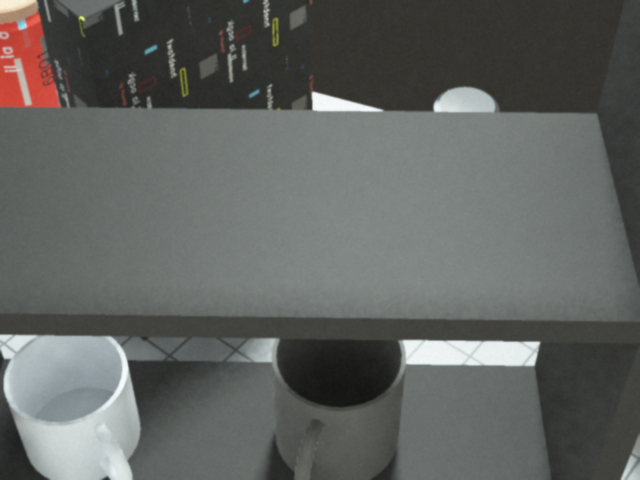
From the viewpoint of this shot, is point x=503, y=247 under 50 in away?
Yes.
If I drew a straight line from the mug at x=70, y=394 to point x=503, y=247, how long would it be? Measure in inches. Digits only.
15.4
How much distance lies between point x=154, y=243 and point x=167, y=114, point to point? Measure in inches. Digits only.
4.2
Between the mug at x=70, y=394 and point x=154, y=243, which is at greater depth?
mug at x=70, y=394
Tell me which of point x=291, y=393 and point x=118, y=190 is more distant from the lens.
point x=291, y=393
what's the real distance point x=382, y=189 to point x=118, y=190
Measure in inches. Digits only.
5.9
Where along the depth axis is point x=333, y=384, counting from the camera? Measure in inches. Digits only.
32.6
